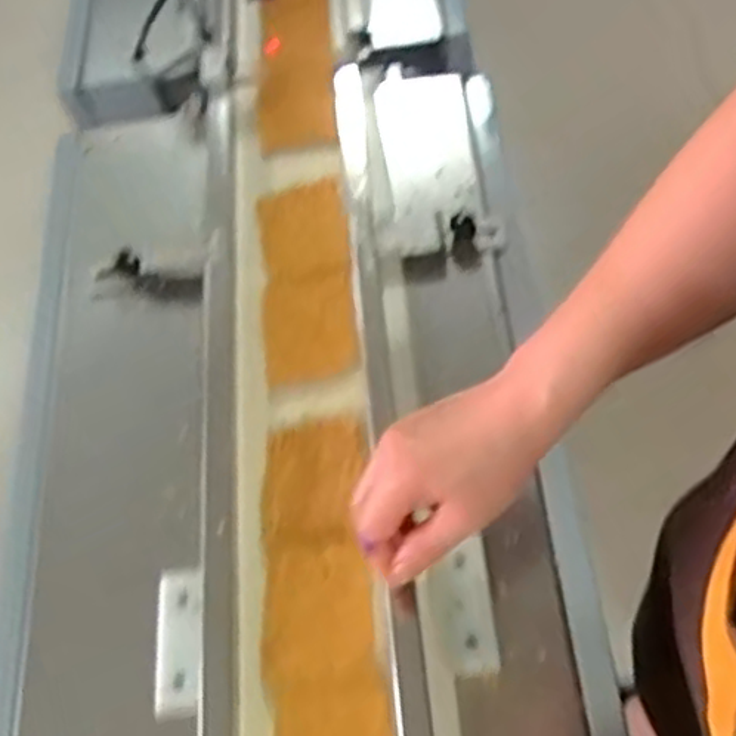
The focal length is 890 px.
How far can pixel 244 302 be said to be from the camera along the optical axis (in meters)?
0.673

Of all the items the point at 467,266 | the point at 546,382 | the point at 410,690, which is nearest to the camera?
the point at 546,382

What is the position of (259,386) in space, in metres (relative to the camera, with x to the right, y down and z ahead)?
(-0.077, 0.012, 0.637)

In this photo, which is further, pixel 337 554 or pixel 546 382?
pixel 337 554

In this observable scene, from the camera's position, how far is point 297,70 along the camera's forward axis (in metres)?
0.796

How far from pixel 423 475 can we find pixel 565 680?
17.4 cm

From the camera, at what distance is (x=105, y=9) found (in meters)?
1.072

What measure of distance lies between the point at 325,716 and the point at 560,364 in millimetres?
253

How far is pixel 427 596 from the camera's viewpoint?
0.568 m

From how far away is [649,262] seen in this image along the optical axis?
17.87 inches

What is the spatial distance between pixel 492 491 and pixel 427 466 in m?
0.038

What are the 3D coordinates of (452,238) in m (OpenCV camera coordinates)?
(0.065, -0.101, 0.687)

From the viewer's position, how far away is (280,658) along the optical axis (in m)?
0.552

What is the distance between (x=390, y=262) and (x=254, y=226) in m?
0.112

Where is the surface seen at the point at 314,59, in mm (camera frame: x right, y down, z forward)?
(-50, -284, 808)

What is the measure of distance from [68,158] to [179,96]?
141 mm

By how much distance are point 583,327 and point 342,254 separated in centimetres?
27.8

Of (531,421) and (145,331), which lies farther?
(145,331)

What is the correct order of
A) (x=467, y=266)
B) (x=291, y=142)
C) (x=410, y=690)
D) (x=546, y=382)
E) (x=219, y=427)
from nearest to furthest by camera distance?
(x=546, y=382) < (x=410, y=690) < (x=219, y=427) < (x=467, y=266) < (x=291, y=142)

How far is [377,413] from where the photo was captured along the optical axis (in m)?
0.638

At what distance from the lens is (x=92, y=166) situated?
0.756 metres

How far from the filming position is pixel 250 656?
1.802 ft
